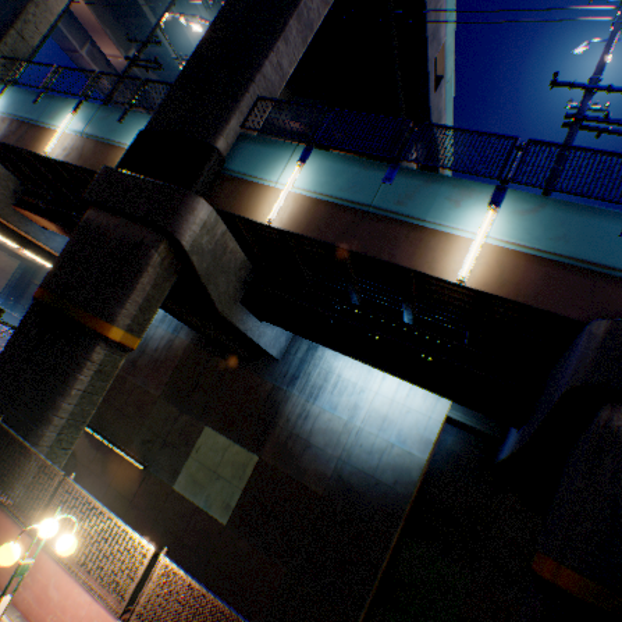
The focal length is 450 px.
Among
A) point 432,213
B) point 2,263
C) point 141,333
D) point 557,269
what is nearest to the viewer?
point 557,269

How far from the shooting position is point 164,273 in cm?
1235

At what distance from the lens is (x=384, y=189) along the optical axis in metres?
11.3

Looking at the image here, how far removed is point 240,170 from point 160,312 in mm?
12210

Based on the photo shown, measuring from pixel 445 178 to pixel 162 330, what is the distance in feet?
53.3

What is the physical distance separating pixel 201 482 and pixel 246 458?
2319 millimetres

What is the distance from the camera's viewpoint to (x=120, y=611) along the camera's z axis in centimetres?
694

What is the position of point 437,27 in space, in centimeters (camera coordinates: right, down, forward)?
(617, -1403, 2269)

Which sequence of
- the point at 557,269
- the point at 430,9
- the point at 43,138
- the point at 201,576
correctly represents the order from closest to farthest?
the point at 557,269
the point at 43,138
the point at 201,576
the point at 430,9

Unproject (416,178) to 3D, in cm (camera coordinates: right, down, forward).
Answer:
(254, -322, 1114)

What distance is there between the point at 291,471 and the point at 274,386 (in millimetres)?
3631

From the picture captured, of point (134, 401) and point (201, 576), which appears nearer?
point (201, 576)

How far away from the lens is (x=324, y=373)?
757 inches

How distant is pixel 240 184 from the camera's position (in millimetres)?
12665

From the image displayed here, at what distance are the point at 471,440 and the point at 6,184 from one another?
2382 centimetres

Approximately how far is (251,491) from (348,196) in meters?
12.8

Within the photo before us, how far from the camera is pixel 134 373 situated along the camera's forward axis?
71.5 feet

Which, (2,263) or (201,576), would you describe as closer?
(201,576)

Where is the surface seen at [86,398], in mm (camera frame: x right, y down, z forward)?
(-6030, 2361, 11504)

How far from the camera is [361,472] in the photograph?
17.4 meters

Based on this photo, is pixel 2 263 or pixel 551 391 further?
pixel 2 263

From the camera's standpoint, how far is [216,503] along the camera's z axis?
1840cm

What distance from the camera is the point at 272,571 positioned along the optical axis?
16922 mm
